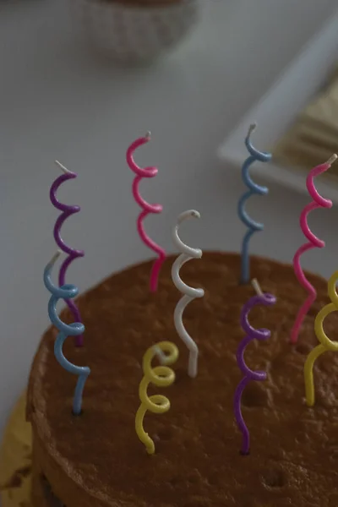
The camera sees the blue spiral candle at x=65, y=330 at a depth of 384 millimetres.
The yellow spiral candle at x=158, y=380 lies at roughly 369 millimetres from the camera.
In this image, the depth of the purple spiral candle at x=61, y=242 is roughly 395 millimetres.
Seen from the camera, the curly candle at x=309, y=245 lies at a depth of 413 millimetres.
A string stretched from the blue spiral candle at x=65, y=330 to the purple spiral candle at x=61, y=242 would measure 32 millimetres.
